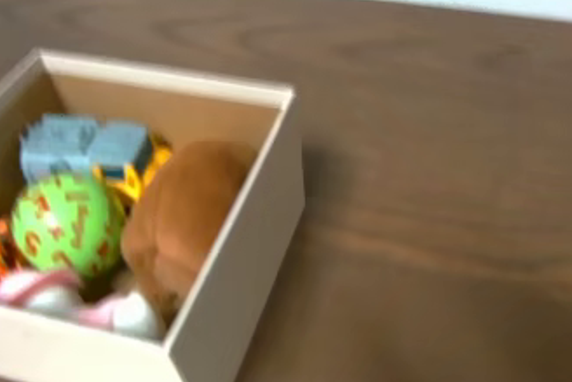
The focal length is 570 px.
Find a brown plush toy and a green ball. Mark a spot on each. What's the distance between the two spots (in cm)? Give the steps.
Brown plush toy: pixel (180, 210), depth ~ 31.5 cm
Green ball: pixel (68, 213), depth ~ 33.0 cm
Gap across the image ~ 6.9 cm
Depth gap = 33.0 - 31.5 = 1.5 cm
Straight-line distance = sqrt(gap across the image**2 + depth gap**2) = sqrt(6.9**2 + 1.5**2) = 7.1 cm
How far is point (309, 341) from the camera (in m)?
0.357
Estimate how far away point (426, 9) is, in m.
0.591
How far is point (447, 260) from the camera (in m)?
0.393
